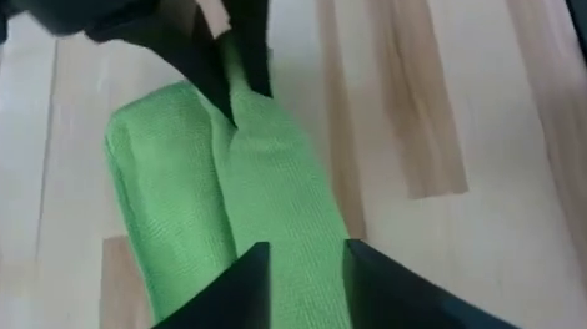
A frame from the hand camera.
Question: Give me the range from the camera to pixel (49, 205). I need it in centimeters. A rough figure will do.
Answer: 23 cm

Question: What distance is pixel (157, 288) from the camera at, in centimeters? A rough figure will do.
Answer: 20 cm

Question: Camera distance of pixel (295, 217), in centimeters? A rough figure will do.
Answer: 17 cm

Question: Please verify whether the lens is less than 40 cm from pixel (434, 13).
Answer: yes

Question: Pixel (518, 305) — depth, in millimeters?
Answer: 161 mm

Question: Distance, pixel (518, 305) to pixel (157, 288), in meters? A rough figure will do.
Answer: 0.16 m

